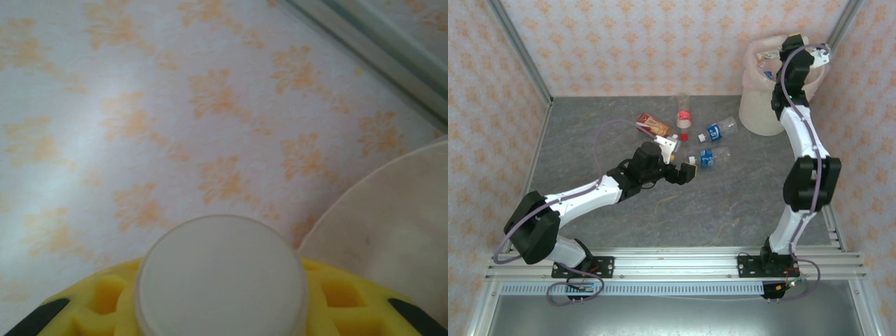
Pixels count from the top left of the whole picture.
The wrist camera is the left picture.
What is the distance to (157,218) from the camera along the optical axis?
0.953 ft

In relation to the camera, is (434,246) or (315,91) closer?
(434,246)

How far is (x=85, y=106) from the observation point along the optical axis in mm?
276

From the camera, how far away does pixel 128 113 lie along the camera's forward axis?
0.28 m

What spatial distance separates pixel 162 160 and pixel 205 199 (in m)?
0.06

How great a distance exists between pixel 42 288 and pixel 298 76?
351 mm

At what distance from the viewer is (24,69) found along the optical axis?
0.27 metres

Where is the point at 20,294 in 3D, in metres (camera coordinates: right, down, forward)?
(-0.212, 0.133, 0.279)

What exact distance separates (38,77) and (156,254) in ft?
0.96

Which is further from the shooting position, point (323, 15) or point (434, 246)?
point (323, 15)

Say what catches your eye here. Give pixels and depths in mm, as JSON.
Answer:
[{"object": "white-capped bottle", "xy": [220, 269], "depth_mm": 57}]

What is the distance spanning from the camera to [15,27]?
0.27 m

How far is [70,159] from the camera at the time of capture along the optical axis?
27.7cm

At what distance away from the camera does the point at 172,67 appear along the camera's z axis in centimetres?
28.2

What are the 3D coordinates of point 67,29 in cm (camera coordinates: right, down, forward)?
(-16.0, -13.6, 27.0)

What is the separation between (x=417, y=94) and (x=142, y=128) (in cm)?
29.5

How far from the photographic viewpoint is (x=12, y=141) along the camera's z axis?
0.27m

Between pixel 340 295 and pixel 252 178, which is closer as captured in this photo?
pixel 340 295
